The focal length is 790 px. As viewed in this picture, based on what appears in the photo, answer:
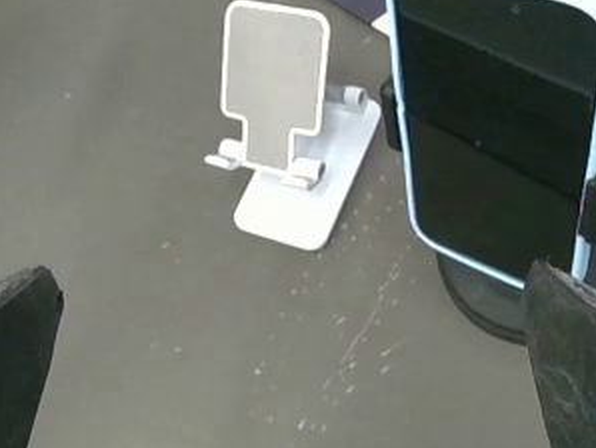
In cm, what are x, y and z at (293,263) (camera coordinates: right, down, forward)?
(-0.3, 2.3, 48.7)

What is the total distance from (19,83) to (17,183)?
0.096 m

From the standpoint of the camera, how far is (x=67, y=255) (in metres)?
0.541

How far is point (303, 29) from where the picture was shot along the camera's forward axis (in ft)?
1.359

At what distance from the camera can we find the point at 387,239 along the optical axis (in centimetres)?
47.5

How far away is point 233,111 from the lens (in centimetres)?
45.2

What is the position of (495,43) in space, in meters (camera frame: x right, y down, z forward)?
(0.060, -0.055, 0.236)

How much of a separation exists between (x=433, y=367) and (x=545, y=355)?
0.303 m

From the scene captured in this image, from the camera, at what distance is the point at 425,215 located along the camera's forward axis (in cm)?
33.0

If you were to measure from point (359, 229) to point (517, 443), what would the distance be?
0.502 ft

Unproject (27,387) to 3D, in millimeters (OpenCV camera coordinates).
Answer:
(-47, 28, 137)

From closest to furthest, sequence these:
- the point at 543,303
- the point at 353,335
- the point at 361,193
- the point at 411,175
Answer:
the point at 543,303
the point at 411,175
the point at 353,335
the point at 361,193

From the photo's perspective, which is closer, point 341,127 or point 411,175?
point 411,175

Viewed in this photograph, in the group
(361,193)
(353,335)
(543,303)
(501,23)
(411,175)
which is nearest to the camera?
(543,303)

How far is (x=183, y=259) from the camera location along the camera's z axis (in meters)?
0.512

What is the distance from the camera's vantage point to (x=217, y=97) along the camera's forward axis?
22.11 inches

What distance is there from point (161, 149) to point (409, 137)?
296mm

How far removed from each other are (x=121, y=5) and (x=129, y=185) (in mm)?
174

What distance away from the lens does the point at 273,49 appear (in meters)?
0.426

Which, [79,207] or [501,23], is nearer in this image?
[501,23]

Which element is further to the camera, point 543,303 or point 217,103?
point 217,103

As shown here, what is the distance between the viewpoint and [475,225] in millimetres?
313

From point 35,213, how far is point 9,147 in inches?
2.75
